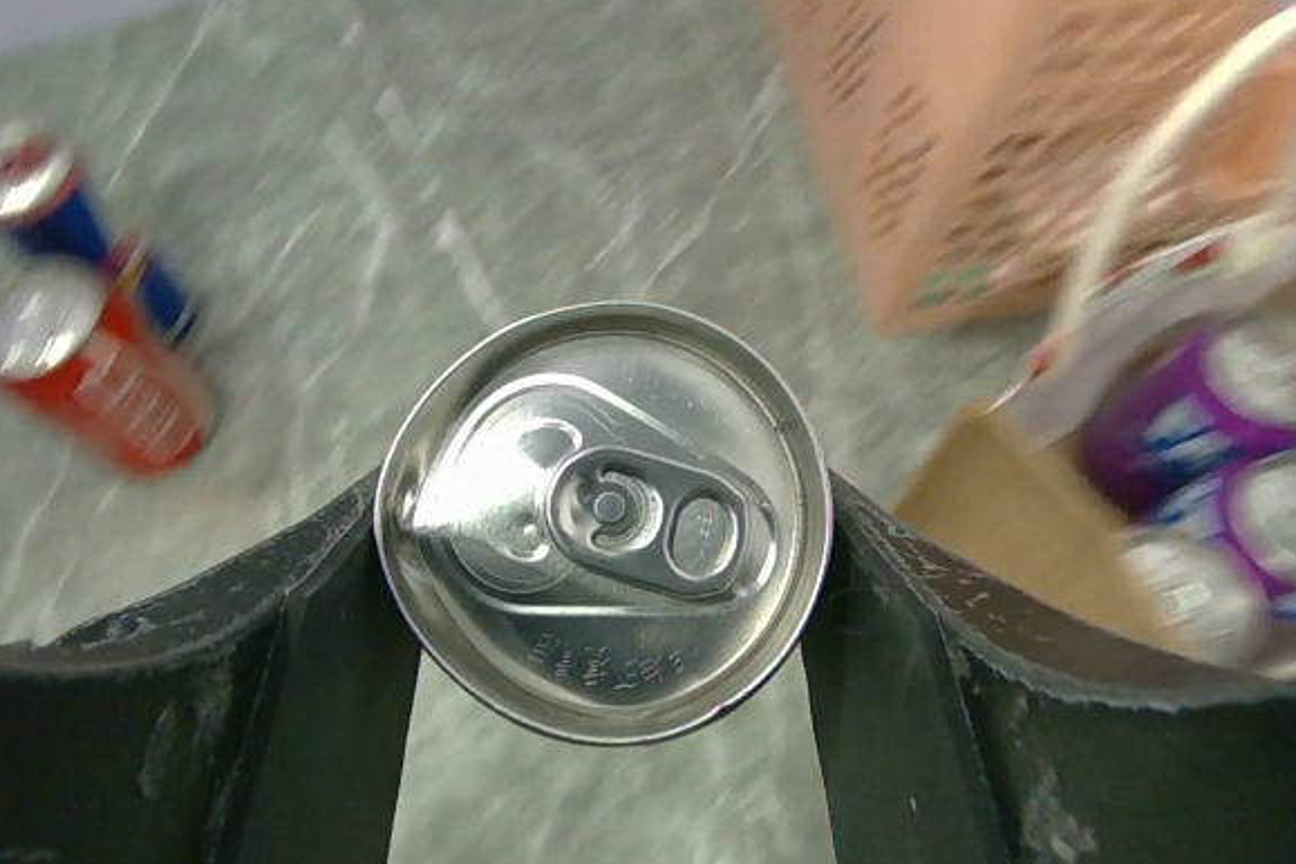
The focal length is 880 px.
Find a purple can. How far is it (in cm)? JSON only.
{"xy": [1247, 392], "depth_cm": 35.3}
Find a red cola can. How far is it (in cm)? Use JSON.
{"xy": [70, 343], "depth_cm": 36.4}
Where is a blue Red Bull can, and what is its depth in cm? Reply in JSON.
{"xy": [25, 180], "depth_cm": 38.2}
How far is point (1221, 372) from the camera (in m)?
0.36
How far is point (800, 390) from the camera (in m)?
0.48
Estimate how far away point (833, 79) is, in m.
0.50
